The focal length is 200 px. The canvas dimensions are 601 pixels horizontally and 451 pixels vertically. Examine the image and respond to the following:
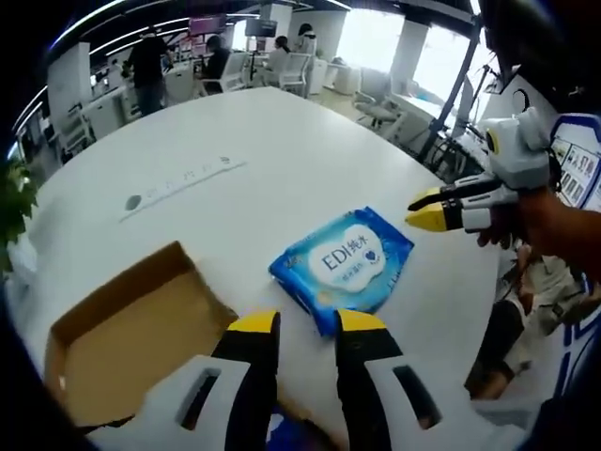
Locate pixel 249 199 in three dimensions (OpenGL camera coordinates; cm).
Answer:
(-9.6, 4.0, -31.5)

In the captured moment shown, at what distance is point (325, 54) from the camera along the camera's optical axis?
3221 mm

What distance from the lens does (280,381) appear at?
0.161 metres

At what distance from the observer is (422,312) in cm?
23.2

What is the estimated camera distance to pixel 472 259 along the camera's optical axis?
0.312 metres

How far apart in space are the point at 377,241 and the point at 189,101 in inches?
35.66

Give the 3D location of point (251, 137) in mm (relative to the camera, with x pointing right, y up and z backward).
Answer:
(-141, 215, -448)

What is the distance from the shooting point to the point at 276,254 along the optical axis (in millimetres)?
261

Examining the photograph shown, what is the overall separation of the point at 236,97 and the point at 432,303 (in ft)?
3.071

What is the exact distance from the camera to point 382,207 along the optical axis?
0.357 meters

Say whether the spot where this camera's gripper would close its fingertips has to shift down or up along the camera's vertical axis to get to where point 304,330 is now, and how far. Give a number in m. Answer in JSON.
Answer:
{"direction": "down", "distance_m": 0.071}

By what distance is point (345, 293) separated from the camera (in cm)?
20.2

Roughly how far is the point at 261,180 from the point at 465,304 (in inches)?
17.13

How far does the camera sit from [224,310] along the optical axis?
0.110 m

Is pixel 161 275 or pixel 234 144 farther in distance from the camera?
pixel 234 144

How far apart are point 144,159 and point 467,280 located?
0.767 m

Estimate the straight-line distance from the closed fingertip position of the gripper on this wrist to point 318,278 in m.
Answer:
0.085

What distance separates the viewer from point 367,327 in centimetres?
8.6

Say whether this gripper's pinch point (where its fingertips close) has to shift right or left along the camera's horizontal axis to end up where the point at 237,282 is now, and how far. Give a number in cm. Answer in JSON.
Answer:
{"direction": "left", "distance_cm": 8.5}

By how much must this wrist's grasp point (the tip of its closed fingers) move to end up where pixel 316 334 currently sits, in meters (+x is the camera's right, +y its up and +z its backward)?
(0.013, -0.077, -0.077)

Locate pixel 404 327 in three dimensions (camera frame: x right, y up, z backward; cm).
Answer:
(12.9, -13.9, -21.6)

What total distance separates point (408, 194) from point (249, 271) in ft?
1.193

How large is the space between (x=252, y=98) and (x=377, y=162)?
585 millimetres

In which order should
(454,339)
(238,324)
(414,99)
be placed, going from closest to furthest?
1. (238,324)
2. (454,339)
3. (414,99)

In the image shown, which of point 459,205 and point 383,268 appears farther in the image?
point 383,268

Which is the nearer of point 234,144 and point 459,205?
point 459,205

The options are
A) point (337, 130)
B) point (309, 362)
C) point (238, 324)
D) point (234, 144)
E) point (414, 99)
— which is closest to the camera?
point (238, 324)
